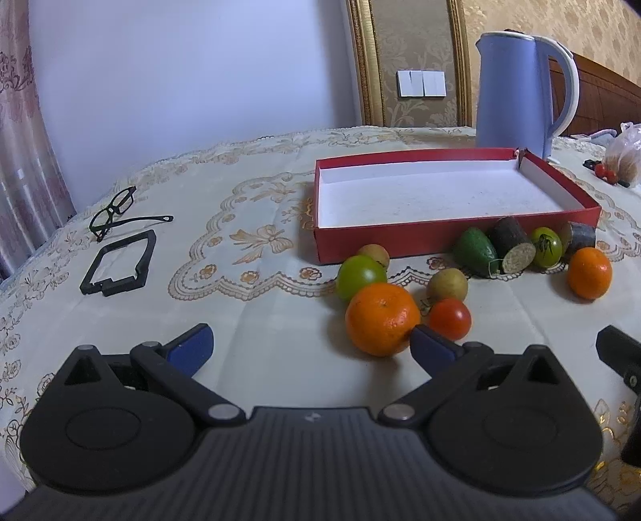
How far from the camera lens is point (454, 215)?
0.29 meters

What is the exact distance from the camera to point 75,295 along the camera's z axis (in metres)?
0.26

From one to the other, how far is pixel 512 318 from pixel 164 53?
3.714ft

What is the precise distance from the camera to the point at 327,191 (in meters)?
0.37

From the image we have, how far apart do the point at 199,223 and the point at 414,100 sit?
2.720 ft

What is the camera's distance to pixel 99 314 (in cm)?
22.9

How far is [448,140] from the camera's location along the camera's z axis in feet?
1.76

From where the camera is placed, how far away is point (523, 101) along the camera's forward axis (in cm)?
33.8

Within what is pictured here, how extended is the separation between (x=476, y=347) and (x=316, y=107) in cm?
98.9

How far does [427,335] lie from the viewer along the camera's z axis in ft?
0.39

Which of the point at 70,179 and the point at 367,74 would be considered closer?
the point at 367,74

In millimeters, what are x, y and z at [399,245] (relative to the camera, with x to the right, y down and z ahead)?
(70, -6, 235)

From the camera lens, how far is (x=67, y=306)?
0.24 meters

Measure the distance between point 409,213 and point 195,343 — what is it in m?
0.25

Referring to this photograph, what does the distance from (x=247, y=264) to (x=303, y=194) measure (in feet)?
0.49

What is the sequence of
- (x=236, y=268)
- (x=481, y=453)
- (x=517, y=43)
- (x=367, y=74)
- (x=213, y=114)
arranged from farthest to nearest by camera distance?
(x=213, y=114) → (x=367, y=74) → (x=517, y=43) → (x=236, y=268) → (x=481, y=453)

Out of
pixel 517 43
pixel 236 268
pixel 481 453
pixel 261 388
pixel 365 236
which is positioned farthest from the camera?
pixel 517 43

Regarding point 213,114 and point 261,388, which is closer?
point 261,388

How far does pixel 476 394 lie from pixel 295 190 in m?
0.35

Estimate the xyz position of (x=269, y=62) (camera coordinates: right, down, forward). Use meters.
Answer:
(-0.141, -0.625, 0.828)

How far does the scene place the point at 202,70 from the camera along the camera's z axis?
2.667ft

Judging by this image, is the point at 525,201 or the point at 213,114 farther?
the point at 213,114

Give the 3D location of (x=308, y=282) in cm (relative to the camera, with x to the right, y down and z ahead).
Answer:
(-0.3, 2.2, 23.3)
